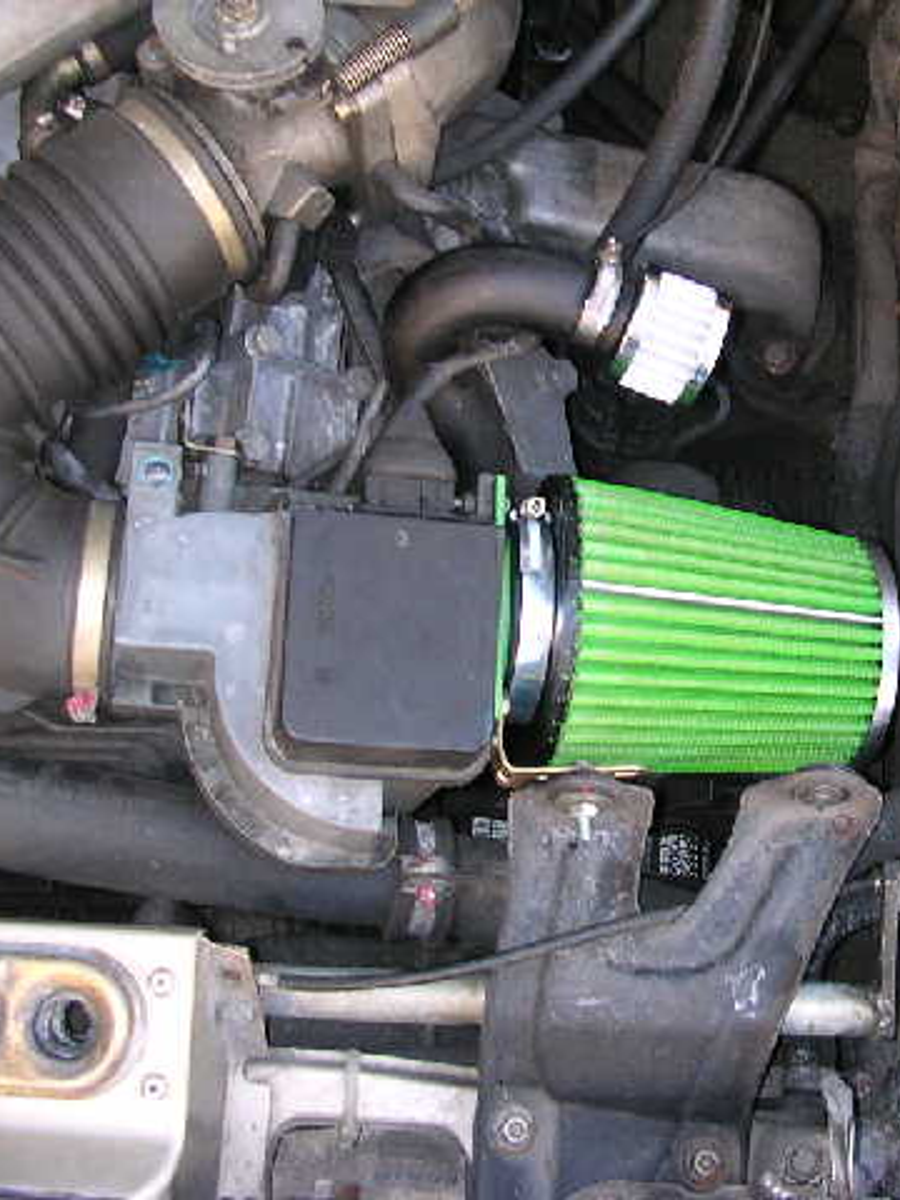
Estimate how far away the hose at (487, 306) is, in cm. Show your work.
Edges: (383, 328), (592, 274)
Real size ≈ 10.1 cm
Size in the image = √((592 − 383)² + (328 − 274)²) = 216 px
Focal length ≈ 1710 px
Distance from the camera = focal length × real size ÷ size in the image = 1710 × 10.1 ÷ 216 = 80.0 cm
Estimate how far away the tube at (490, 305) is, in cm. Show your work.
Edges: (383, 328), (592, 275)
Real size ≈ 10.1 cm
Size in the image = √((592 − 383)² + (328 − 275)²) = 216 px
Distance from the camera = focal length × real size ÷ size in the image = 1710 × 10.1 ÷ 216 = 80.0 cm
